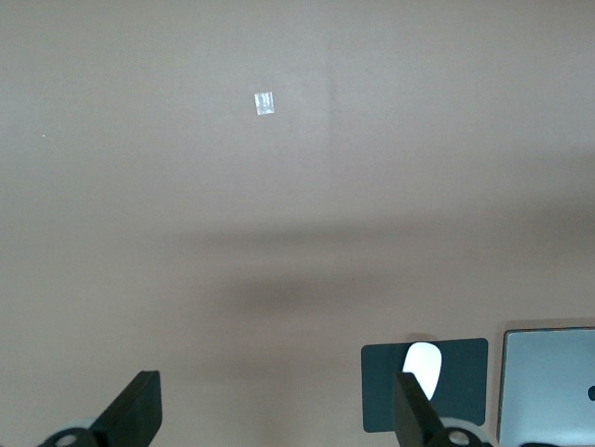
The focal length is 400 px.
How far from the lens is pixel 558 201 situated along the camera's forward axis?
0.585 metres

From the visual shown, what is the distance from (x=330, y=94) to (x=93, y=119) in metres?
0.343

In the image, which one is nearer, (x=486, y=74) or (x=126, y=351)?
(x=486, y=74)

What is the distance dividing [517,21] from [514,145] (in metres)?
0.166

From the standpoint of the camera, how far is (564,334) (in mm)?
615

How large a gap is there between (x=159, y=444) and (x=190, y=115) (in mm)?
549

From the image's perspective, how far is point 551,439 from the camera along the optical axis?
64.9 centimetres

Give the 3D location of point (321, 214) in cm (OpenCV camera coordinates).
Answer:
(3.7, -1.4, 59.3)

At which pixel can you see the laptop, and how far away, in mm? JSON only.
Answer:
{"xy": [564, 385], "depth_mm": 631}

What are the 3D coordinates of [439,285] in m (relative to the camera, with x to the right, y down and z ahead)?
(0.223, 0.097, 0.611)

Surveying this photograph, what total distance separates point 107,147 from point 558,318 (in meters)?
0.745

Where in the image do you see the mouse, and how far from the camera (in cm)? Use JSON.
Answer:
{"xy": [422, 369], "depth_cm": 62.3}

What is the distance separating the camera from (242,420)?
2.156 feet

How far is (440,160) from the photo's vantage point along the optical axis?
1.890 ft

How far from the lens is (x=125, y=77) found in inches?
22.04

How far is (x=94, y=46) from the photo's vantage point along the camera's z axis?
552mm

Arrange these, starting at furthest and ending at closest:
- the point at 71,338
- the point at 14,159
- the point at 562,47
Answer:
the point at 71,338
the point at 14,159
the point at 562,47

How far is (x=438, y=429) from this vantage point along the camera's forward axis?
0.110m

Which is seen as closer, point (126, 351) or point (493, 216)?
point (493, 216)
